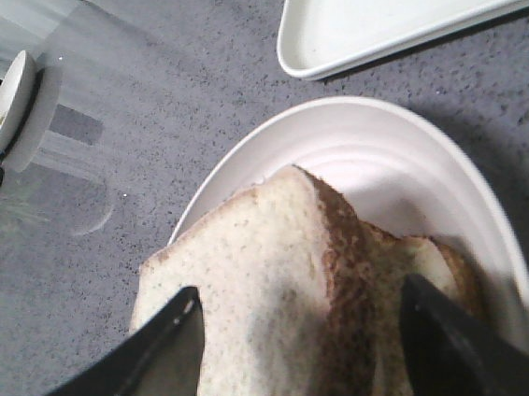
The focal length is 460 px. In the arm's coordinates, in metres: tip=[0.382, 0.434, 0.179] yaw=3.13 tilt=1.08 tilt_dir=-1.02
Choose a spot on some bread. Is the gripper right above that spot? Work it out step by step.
Bread: at (297, 279)
Where the gripper would land: (307, 315)
Gap right in the image ~ -0.002 m
Gap up in the image ~ 0.009 m
Image right, in the arm's axes = (cos(yaw), sin(yaw)) = (cos(3.13), sin(3.13)) = (-1.000, 0.012)
Image up, in the arm's axes = (-sin(yaw), cos(yaw)) = (-0.012, -1.000)
Move = gap right * image right + gap up * image up = -0.002 * (-1.000, 0.012) + 0.009 * (-0.012, -1.000) = (0.002, -0.009) m
Goal = tip + move = (0.382, 0.434) + (0.002, -0.009) = (0.384, 0.425) m
Length of the move = sqrt(0.002**2 + (-0.009)**2) = 0.009 m
Lined up (within 0.02 m)? 0.009 < 0.02, so yes
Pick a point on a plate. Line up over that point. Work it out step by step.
Plate: at (407, 180)
Where the gripper would land: (307, 315)
Gap right in the image ~ 0.008 m
Gap up in the image ~ 0.051 m
Image right, in the arm's axes = (cos(yaw), sin(yaw)) = (cos(3.13), sin(3.13)) = (-1.000, 0.012)
Image up, in the arm's axes = (-sin(yaw), cos(yaw)) = (-0.012, -1.000)
Move = gap right * image right + gap up * image up = 0.008 * (-1.000, 0.012) + 0.051 * (-0.012, -1.000) = (-0.009, -0.051) m
Goal = tip + move = (0.382, 0.434) + (-0.009, -0.051) = (0.373, 0.383) m
Length of the move = sqrt((-0.009)**2 + (-0.051)**2) = 0.052 m
Lined up already (within 0.02 m)? 0.052 >= 0.02, so no
